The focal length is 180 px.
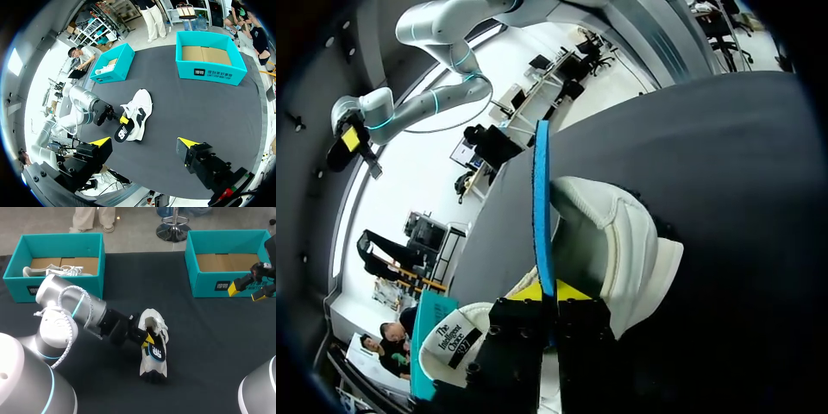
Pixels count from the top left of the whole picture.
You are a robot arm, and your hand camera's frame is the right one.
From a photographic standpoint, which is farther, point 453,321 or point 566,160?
point 566,160

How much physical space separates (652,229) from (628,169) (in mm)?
148

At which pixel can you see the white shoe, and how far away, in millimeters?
(624, 249), 90 millimeters

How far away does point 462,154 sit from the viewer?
104.09 inches

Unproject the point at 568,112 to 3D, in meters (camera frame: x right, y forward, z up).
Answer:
(0.325, 2.880, 1.752)

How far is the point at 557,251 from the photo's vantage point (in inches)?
5.66

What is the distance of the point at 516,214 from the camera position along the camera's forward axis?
466 millimetres

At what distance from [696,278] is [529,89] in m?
4.136

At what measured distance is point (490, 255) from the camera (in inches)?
18.94

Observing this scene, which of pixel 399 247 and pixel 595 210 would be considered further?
pixel 399 247

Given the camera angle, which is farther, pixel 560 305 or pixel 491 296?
pixel 491 296

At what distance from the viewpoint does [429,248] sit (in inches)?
83.35

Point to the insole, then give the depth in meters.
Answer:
(543, 215), 0.097 meters

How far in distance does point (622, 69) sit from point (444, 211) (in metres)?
3.736

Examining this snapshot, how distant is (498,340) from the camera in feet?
0.199

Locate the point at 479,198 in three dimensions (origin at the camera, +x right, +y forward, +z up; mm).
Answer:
(-1189, 2875, 212)

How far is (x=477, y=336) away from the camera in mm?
89

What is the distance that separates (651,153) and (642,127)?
6.6cm

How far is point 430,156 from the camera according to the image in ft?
7.855
